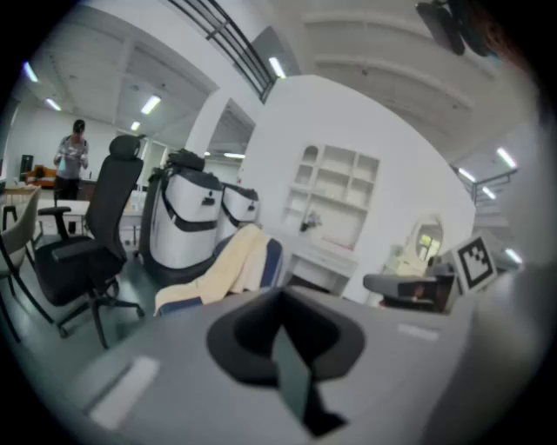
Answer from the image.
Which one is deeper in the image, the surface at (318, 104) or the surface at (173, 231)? The surface at (318, 104)
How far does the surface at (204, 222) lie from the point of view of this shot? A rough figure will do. 1.1 m
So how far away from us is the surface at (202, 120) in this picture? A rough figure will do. 1.3 m
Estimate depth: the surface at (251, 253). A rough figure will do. 0.7 m
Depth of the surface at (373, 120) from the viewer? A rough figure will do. 1.4 m
